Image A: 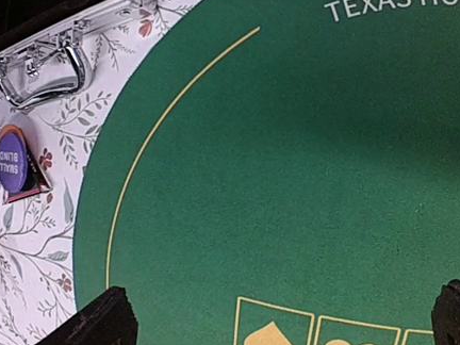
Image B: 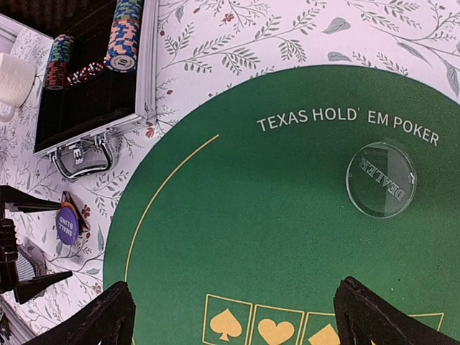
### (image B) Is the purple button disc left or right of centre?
Left

